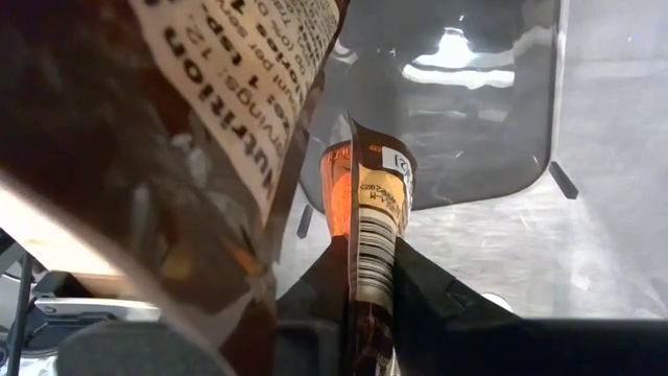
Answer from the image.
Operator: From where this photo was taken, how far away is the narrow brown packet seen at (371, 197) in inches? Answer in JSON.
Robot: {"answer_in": 3.5}
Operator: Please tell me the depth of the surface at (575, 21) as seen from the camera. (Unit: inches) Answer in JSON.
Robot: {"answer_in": 4.8}
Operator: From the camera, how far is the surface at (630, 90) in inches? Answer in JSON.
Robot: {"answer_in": 5.3}
